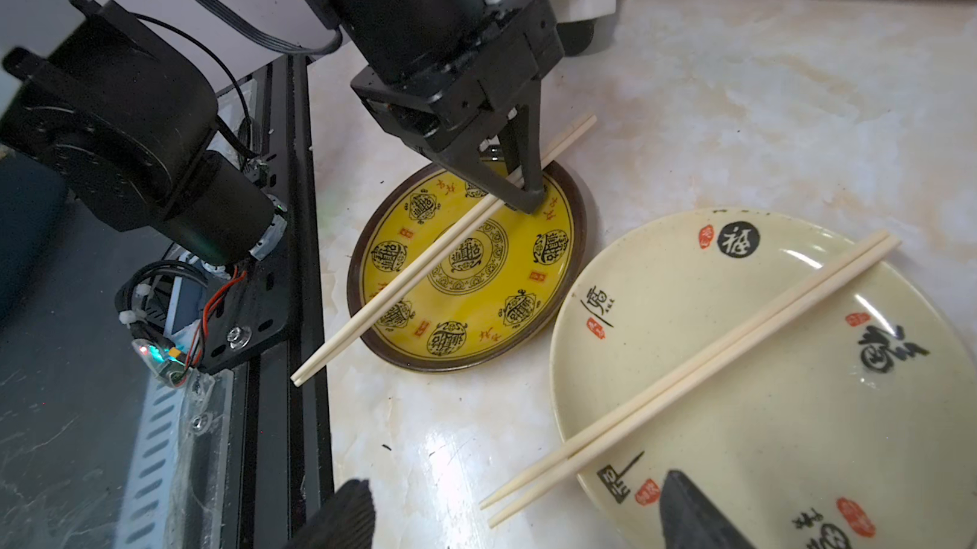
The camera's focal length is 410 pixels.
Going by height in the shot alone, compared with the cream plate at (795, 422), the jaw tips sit lower.
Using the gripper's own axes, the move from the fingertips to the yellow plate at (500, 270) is 1.0 cm to the left, 2.1 cm down and 15.4 cm forward.
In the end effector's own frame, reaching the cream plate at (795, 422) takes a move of 11.2 cm to the right, 3.6 cm down and 5.8 cm forward.
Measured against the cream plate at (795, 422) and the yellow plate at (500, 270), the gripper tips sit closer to the cream plate.
